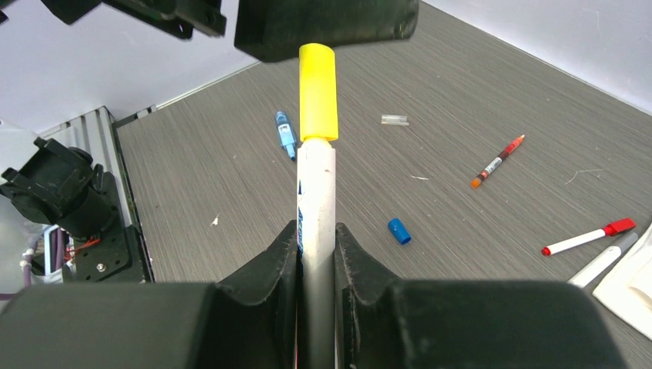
greater camera distance (pixel (460,134), pixel (241,69)) = pixel (241,69)
depth of pixel (371,35) = 11cm
pixel (241,69) / pixel (371,35) distance = 65cm
point-to-point distance pixel (481,99)–pixel (460,134) = 9cm
